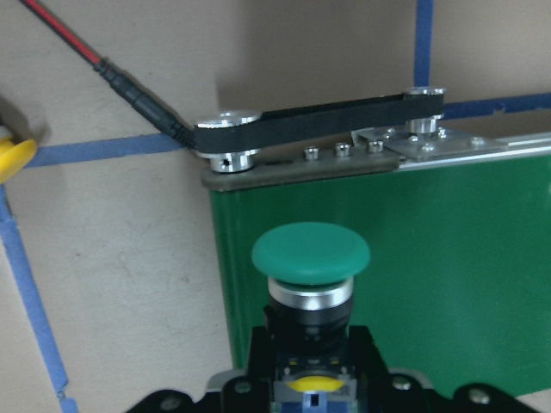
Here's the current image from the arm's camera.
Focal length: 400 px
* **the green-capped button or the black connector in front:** The green-capped button.
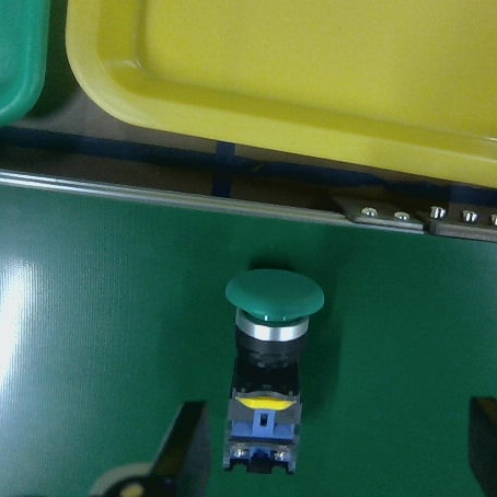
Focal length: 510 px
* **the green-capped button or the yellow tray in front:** The green-capped button.
